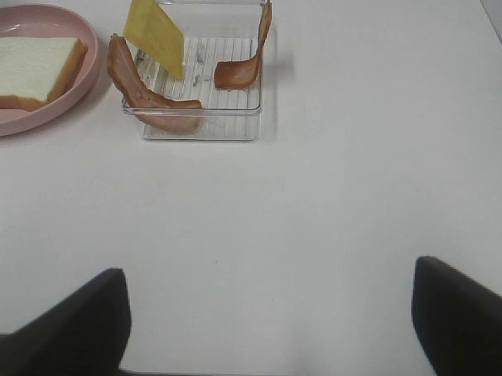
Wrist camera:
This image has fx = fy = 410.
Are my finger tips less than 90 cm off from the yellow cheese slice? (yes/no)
Yes.
